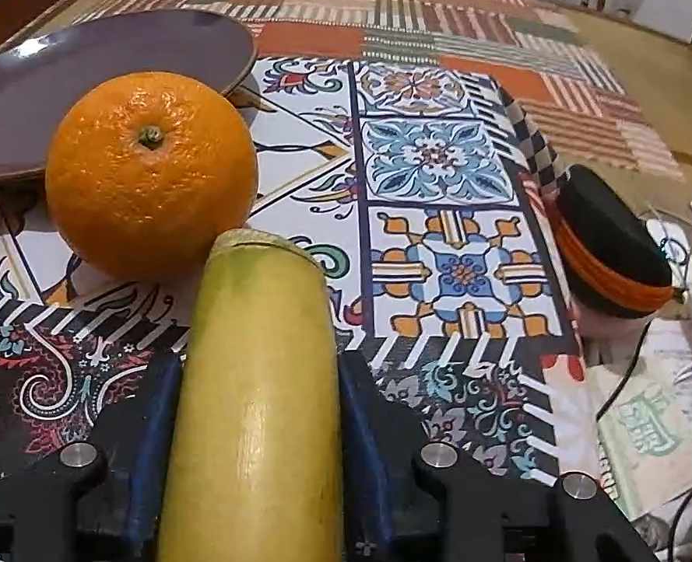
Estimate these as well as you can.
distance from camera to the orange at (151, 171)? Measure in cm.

11.5

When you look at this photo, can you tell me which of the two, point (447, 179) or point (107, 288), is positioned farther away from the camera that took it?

point (447, 179)

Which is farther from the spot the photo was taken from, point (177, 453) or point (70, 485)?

point (177, 453)

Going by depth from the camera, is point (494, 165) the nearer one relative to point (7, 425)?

no

